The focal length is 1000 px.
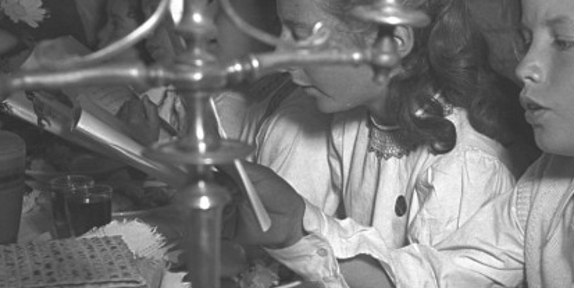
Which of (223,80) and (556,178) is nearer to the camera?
(223,80)

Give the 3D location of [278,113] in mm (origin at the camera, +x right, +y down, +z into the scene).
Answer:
(-18, -68, 2239)

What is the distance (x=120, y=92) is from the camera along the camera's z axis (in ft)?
7.28

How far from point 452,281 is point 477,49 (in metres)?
0.52

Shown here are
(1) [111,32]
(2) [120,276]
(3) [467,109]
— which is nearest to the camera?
(2) [120,276]

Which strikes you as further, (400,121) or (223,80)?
(400,121)

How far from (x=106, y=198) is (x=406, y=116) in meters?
0.56

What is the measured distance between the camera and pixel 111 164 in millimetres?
2028

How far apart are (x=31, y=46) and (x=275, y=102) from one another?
732 mm

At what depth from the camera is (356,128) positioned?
6.57 ft

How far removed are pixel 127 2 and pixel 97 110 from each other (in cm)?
166

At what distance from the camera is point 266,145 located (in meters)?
2.19

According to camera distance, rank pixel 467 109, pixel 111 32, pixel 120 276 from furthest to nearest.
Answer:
pixel 111 32, pixel 467 109, pixel 120 276

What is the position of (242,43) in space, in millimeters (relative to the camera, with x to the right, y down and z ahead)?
(-105, -239, 2427)

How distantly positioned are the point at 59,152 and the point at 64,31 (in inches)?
47.8

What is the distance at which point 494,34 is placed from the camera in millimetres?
3071

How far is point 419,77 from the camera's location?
73.3 inches

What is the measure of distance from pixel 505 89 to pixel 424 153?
0.67 ft

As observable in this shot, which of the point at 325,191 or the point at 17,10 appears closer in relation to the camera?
the point at 17,10

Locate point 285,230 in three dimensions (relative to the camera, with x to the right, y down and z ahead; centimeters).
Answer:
(0, 13, 150)

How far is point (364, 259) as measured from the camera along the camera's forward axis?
159cm

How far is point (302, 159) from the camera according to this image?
2.12 m

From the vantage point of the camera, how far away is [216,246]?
620 mm
